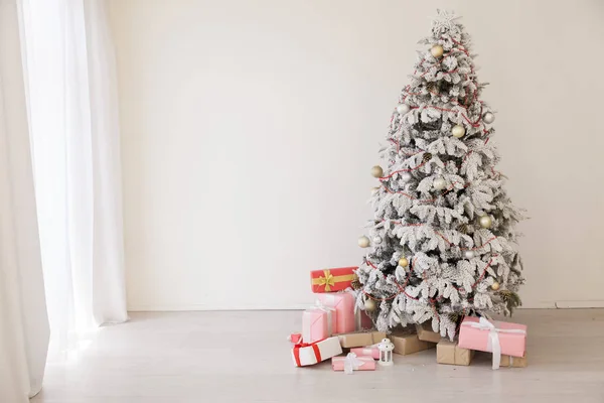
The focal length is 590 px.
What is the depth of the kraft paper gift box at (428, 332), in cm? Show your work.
Edges: (417, 335), (440, 336)
True size ≈ 11.6 cm
Apparent size = √((440 − 417)² + (336 − 335)²) = 23 px
Distance = focal length × true size ÷ apparent size = 590 × 11.6 ÷ 23 = 297.6 cm
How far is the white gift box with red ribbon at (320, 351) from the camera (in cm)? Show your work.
Edges: (292, 357), (341, 346)
True size ≈ 23.3 cm
Apparent size = √((341 − 292)² + (357 − 346)²) = 50 px
Distance = focal length × true size ÷ apparent size = 590 × 23.3 ÷ 50 = 274.9 cm
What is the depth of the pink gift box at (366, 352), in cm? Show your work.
Edges: (350, 348), (379, 354)
True size ≈ 14.1 cm
Apparent size = √((379 − 350)² + (354 − 348)²) = 30 px
Distance = focal length × true size ÷ apparent size = 590 × 14.1 ÷ 30 = 277.3 cm
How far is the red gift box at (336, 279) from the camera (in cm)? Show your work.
Edges: (310, 281), (356, 277)
True size ≈ 24.9 cm
Apparent size = √((356 − 310)² + (281 − 277)²) = 46 px
Distance = focal length × true size ÷ apparent size = 590 × 24.9 ÷ 46 = 319.4 cm
